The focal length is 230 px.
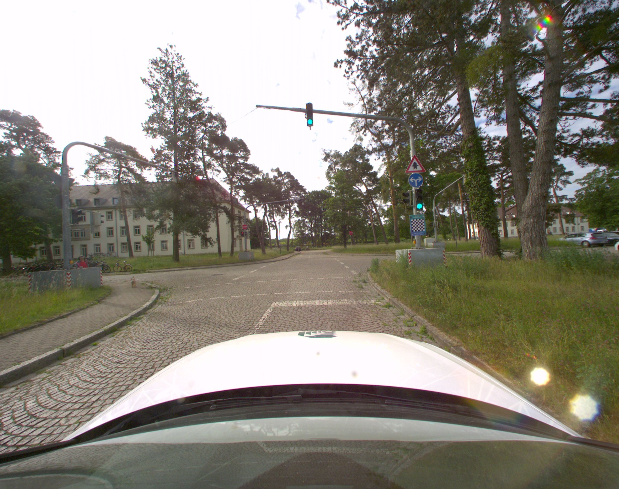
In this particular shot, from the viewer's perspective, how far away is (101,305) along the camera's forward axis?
23.9ft

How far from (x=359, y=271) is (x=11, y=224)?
105ft

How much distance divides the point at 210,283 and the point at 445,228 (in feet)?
248

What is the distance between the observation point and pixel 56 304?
6.64 metres

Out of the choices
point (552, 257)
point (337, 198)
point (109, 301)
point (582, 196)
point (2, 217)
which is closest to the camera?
point (552, 257)

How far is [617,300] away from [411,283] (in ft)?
10.8

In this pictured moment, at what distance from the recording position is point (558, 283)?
5.38 metres

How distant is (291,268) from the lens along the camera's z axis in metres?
15.4

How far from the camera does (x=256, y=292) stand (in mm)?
7981

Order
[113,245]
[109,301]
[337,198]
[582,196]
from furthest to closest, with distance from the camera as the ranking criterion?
[582,196] → [113,245] → [337,198] → [109,301]

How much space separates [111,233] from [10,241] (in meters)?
34.9

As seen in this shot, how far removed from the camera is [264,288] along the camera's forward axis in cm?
879

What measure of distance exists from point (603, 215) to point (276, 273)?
108971 mm

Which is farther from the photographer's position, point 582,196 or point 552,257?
point 582,196

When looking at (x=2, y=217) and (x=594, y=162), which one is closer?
(x=594, y=162)

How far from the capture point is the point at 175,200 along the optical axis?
2349 cm

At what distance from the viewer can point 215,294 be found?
8.24 metres

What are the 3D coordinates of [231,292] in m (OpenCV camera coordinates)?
(-2.98, 1.76, 8.41)

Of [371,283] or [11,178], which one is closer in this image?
[371,283]

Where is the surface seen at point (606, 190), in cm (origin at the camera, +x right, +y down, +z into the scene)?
(8661, -1535, 6843)

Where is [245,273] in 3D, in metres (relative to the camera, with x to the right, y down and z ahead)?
(-4.25, 1.84, 14.43)

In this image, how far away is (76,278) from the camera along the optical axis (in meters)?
8.93

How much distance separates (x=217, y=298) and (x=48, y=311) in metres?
4.01
